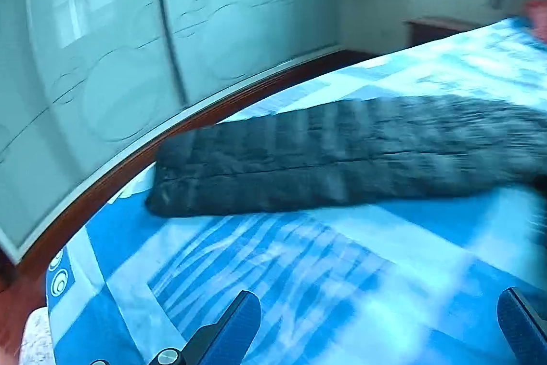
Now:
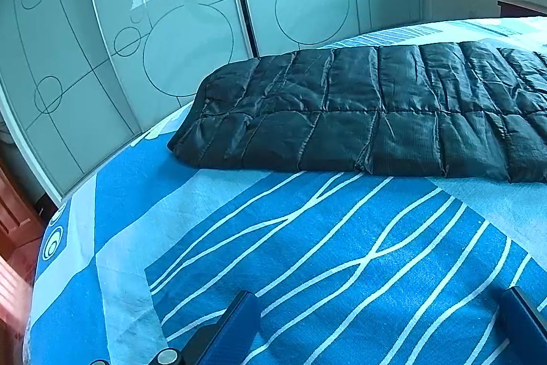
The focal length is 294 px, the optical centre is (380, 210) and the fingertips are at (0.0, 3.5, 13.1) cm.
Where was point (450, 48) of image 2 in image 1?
[325, 112]
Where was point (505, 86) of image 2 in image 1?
[357, 140]
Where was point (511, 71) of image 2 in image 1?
[366, 124]
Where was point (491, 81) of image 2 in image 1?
[350, 136]
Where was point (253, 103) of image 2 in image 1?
[197, 169]
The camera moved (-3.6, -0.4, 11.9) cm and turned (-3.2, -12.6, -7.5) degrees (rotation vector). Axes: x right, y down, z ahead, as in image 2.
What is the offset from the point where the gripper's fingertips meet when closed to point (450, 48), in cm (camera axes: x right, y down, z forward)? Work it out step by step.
Same point in image 1: (325, 112)
Lens distortion: too large to triangulate
Estimated depth ~ 23.0 cm
Right of the camera ~ 6.3 cm
Down from the camera ~ -14.5 cm
Offset = (right, down, depth) - fingertips = (6.3, -14.5, 23.0) - (0.0, 3.5, 13.1) = (6.3, -18.0, 9.9) cm
Would the fingertips close on that exact spot? no
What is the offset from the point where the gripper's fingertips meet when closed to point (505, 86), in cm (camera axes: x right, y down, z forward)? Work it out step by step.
Same point in image 1: (357, 140)
Lens distortion: too large to triangulate
Estimated depth ~ 18.8 cm
Right of the camera ~ 9.2 cm
Down from the camera ~ -9.1 cm
Offset = (right, down, depth) - fingertips = (9.2, -9.1, 18.8) - (0.0, 3.5, 13.1) = (9.2, -12.6, 5.7) cm
Would the fingertips close on that exact spot? no
